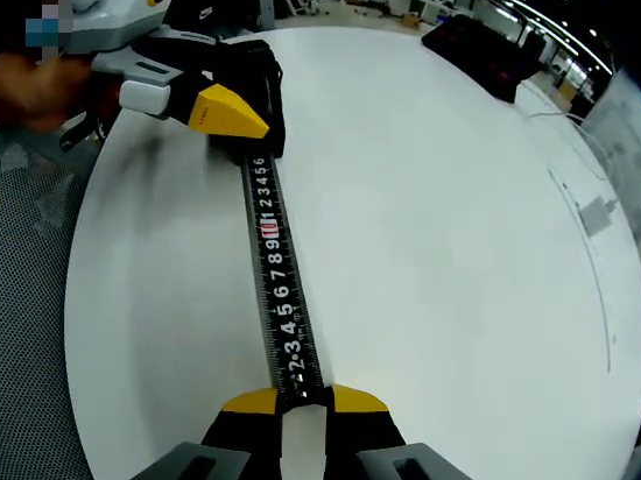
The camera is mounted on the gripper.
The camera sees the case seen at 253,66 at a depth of 0.135 metres.
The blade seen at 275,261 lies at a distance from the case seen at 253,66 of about 0.134 metres.
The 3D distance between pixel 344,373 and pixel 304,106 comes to 0.225 metres.
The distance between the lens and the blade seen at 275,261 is 0.131 metres.
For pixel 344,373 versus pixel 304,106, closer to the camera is pixel 344,373.
